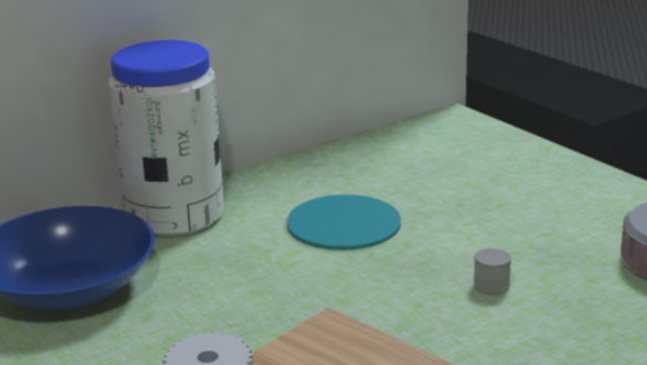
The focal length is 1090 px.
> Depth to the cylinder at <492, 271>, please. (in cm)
I'd estimate 79.6 cm.
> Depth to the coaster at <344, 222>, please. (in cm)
I'd estimate 90.6 cm.
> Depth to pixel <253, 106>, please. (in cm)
I'd estimate 100.8 cm.
